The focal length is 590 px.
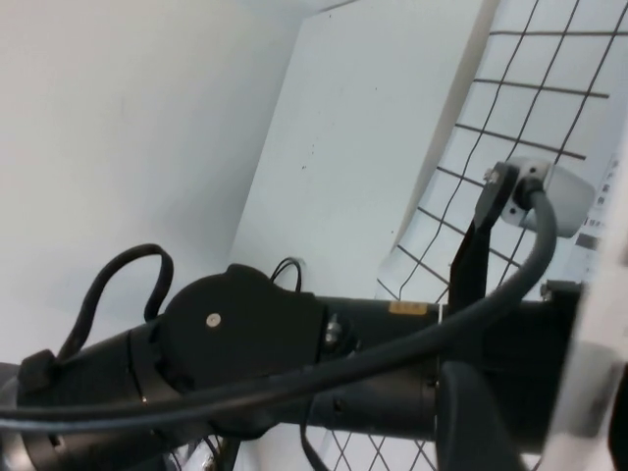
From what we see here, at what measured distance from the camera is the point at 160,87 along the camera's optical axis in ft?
4.31

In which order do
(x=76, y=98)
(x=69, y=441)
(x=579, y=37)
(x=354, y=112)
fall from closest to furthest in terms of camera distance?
(x=69, y=441)
(x=579, y=37)
(x=354, y=112)
(x=76, y=98)

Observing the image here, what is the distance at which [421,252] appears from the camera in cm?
53.3

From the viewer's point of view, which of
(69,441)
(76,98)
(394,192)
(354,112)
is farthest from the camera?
(76,98)

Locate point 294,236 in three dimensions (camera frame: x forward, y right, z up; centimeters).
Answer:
(85.6, -2.5, 1.7)

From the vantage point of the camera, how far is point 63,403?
0.826 ft

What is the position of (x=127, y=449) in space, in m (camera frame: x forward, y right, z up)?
(0.252, -0.078, -0.085)

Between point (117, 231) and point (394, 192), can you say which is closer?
point (394, 192)

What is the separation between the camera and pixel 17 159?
1289 millimetres

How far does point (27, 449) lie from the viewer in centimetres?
24.7

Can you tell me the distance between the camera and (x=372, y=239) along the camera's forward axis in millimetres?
632

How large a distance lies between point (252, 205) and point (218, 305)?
86.3 centimetres

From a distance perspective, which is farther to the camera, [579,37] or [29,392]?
[579,37]

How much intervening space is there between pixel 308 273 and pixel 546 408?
0.57 metres

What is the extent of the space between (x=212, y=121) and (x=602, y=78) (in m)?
1.08

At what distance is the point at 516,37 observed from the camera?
48.7 cm

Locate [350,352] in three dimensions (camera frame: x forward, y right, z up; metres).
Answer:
(0.237, 0.015, -0.042)

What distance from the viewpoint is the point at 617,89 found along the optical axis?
1.232ft

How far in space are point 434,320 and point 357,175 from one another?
0.48 m

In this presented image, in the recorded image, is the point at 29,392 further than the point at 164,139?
No

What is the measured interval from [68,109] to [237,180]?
1.310ft

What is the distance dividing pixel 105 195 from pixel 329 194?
776 millimetres

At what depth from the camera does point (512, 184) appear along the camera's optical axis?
24.7cm
